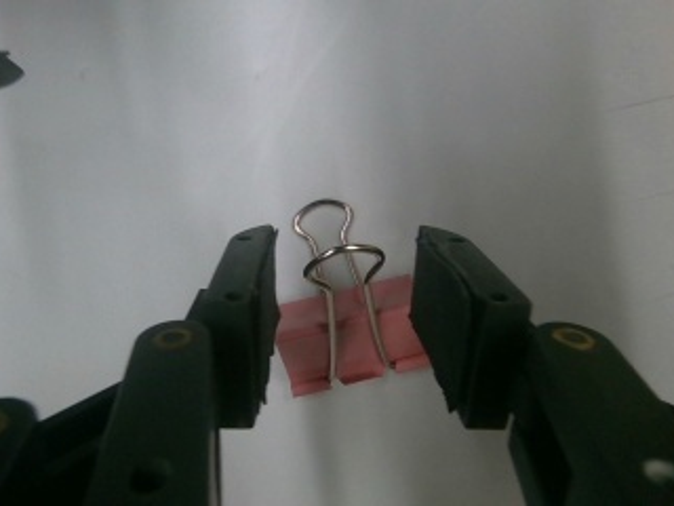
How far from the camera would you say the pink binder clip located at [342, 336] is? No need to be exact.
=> About 0.14 meters
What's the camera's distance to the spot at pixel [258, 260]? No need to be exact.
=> About 0.09 meters
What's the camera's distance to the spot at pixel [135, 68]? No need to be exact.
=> About 0.14 meters
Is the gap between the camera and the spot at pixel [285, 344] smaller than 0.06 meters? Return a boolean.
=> False
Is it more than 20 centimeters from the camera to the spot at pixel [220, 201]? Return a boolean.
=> False
